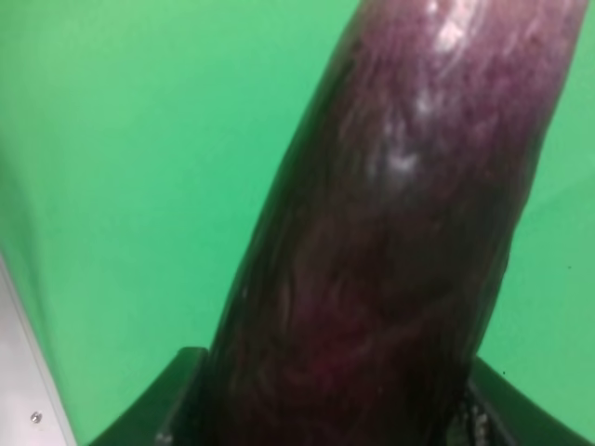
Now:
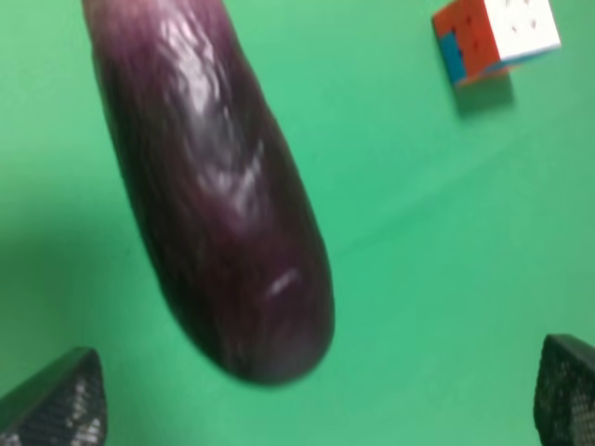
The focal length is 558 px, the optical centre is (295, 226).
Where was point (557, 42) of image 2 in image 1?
out of view
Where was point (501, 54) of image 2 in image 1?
out of view
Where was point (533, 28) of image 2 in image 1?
out of view
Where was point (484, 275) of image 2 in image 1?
out of view
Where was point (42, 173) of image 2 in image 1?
[190, 153]
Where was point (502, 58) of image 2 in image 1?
out of view
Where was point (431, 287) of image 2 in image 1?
out of view
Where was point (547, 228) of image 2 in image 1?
out of view
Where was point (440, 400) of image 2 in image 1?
out of view
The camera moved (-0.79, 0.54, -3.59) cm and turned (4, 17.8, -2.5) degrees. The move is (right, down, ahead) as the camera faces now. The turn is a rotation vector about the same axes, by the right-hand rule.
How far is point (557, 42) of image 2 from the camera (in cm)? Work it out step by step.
Match in image 1: out of view, so can't triangulate
Depth by eye ≈ 38.5 cm
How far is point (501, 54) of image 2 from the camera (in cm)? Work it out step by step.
Match in image 1: out of view, so can't triangulate
Depth by eye ≈ 36.7 cm
